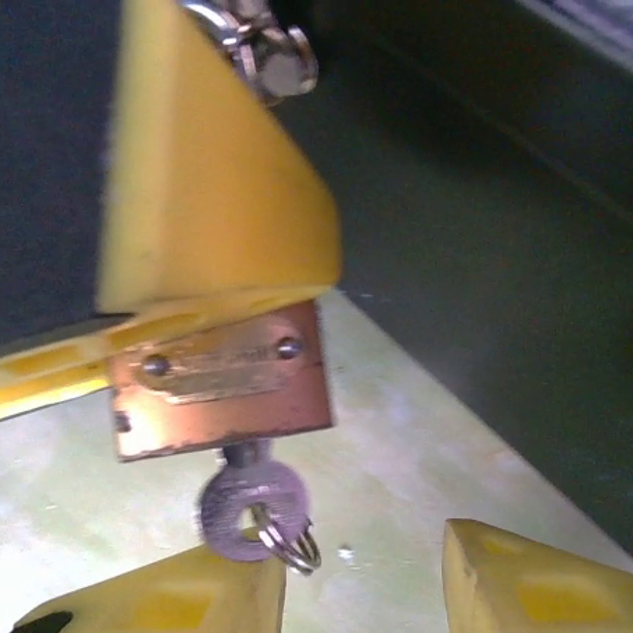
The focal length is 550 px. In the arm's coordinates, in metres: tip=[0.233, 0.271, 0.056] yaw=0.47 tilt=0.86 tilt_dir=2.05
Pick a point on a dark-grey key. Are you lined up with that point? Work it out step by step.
Dark-grey key: pixel (252, 510)
Going straight down, the gripper lands at: (367, 558)
Offset right in the image: about -0.016 m
Offset up in the image: about 0.005 m
Image right, in the arm's axes = (cos(yaw), sin(yaw)) = (cos(0.47), sin(0.47)) = (0.892, 0.453)
Image up, in the arm's axes = (-sin(yaw), cos(yaw)) = (-0.453, 0.892)
Move = offset right * image right + offset up * image up = -0.016 * (0.892, 0.453) + 0.005 * (-0.453, 0.892) = (-0.017, -0.003) m
New position = tip + move = (0.233, 0.271) + (-0.017, -0.003) = (0.216, 0.268) m
Distance to move = sqrt((-0.017)^2 + (-0.003)^2) = 0.017 m
Lined up (within 0.02 m)? 0.017 < 0.02, so yes
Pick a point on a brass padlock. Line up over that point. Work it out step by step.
Brass padlock: pixel (221, 384)
Going straight down, the gripper lands at: (367, 558)
Offset right in the image: about -0.017 m
Offset up in the image: about 0.019 m
Image right, in the arm's axes = (cos(yaw), sin(yaw)) = (cos(0.47), sin(0.47)) = (0.892, 0.453)
Image up, in the arm's axes = (-sin(yaw), cos(yaw)) = (-0.453, 0.892)
Move = offset right * image right + offset up * image up = -0.017 * (0.892, 0.453) + 0.019 * (-0.453, 0.892) = (-0.024, 0.009) m
New position = tip + move = (0.233, 0.271) + (-0.024, 0.009) = (0.209, 0.280) m
Distance to move = sqrt((-0.024)^2 + 0.009^2) = 0.026 m
Lined up before moving (within 0.02 m)? 0.026 >= 0.02, so no
